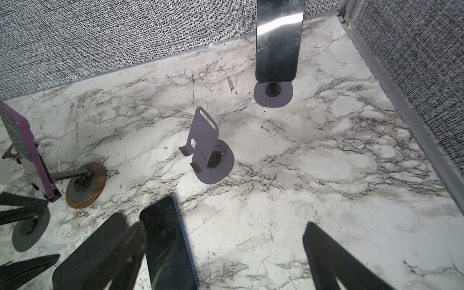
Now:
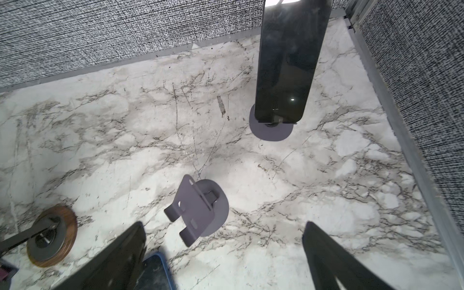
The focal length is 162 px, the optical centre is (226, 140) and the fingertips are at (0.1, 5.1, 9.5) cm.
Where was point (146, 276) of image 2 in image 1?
[159, 213]
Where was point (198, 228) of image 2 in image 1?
[206, 155]
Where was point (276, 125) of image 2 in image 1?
[277, 95]
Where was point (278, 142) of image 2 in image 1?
[278, 108]
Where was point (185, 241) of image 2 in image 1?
[195, 169]
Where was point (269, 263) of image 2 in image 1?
[270, 206]
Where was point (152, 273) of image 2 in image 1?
[164, 211]
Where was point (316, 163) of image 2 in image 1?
[313, 123]
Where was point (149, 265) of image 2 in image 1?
[162, 205]
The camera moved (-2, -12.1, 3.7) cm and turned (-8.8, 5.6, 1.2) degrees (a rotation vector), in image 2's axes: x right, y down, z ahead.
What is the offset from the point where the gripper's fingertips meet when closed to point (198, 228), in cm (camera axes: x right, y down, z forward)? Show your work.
In image 1: (206, 155)
Lens distortion: small
Without the rotation = (206, 155) rotated by (8.8, -5.6, -1.2) degrees = (190, 131)
Disparity in y = 131 - 228 = -97 px
Pixels from centre = 131 - 140 = -9 px
Depth = (focal length * move down - pixels from centre * move ahead) / disparity = (162 * (-12.1) - (-9) * 3.7) / (-97) = (-1960.2 - (-33.3)) / (-97) = -1926.9 / (-97) = 19.9 cm
Right of the camera: about -3.3 cm
Down from the camera: about 10.0 cm
Offset = (right, down, depth) - fingertips = (-3.3, 10.0, 19.9) - (0.1, 5.1, 9.5) = (-3.4, 4.9, 10.4) cm
Between the fingers? no
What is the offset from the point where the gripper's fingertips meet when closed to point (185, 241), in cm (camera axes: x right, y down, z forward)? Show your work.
In image 1: (195, 169)
Lens distortion: small
Without the rotation = (195, 169) rotated by (8.8, -5.6, -1.2) degrees = (179, 145)
Disparity in y = 145 - 241 = -96 px
Pixels from centre = 145 - 140 = 5 px
Depth = (focal length * move down - pixels from centre * move ahead) / disparity = (162 * (-12.1) - 5 * 3.7) / (-96) = (-1960.2 - 18.5) / (-96) = -1978.7 / (-96) = 20.6 cm
Right of the camera: about -5.1 cm
Down from the camera: about 11.9 cm
Offset = (right, down, depth) - fingertips = (-5.1, 11.9, 20.6) - (0.1, 5.1, 9.5) = (-5.2, 6.8, 11.1) cm
Between the fingers? no
